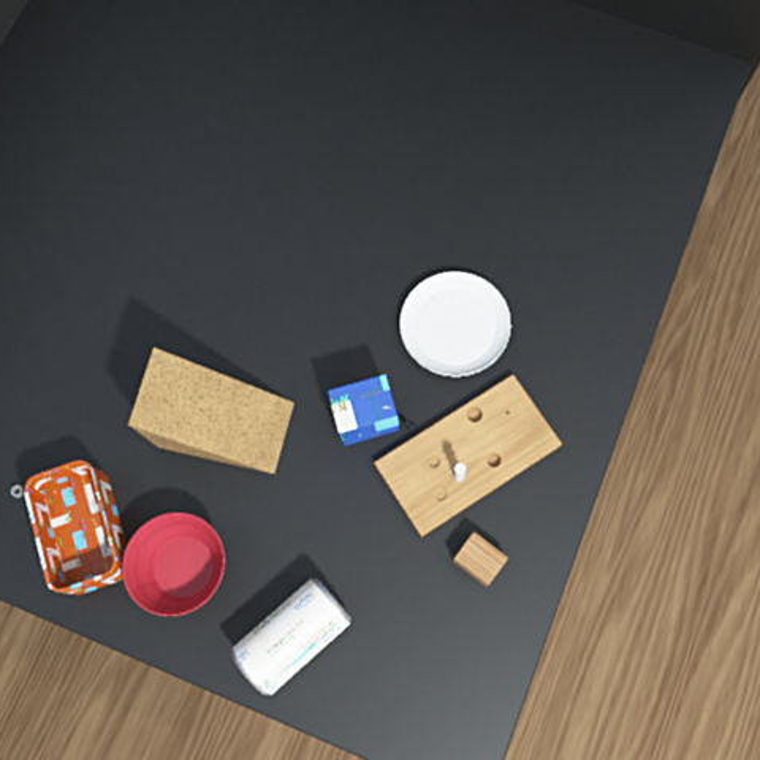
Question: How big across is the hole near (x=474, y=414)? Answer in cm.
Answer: about 2.0 cm

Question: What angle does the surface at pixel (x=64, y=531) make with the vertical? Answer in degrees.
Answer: about 90°

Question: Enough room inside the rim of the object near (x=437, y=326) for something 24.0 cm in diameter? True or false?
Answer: false

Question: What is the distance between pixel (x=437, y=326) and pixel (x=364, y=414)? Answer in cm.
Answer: about 16.9 cm

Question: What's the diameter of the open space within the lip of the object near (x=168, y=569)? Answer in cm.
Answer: about 11.1 cm

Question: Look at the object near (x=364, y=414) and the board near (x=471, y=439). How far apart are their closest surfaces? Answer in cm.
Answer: about 2.1 cm

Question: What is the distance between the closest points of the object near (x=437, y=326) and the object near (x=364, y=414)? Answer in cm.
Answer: about 5.0 cm

